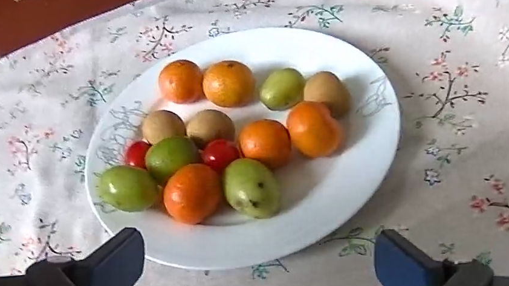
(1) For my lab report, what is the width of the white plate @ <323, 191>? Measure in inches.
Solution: 7.8 inches
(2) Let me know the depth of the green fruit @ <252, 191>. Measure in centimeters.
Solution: 22.9 centimeters
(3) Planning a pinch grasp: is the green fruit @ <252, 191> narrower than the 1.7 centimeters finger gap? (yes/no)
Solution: no
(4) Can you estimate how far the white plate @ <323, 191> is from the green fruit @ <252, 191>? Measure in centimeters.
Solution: 4.0 centimeters
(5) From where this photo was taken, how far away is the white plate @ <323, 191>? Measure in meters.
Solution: 0.241 meters
